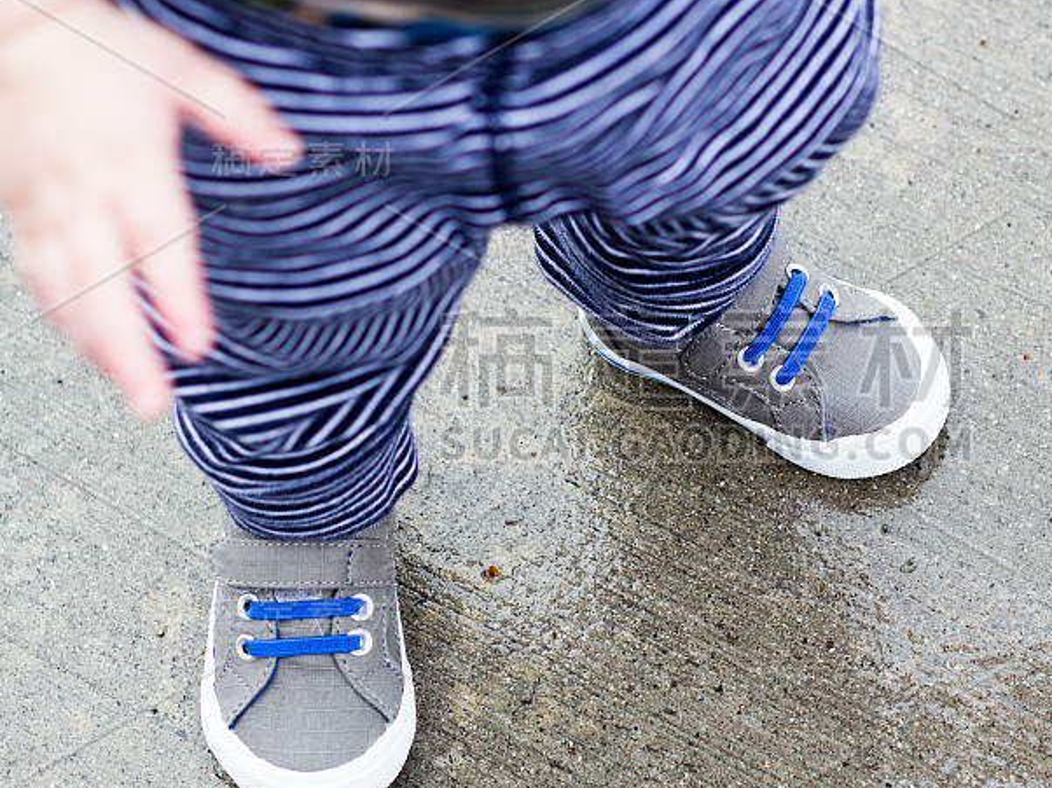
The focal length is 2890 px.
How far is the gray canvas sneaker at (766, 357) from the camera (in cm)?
103.0
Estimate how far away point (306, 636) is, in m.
0.976
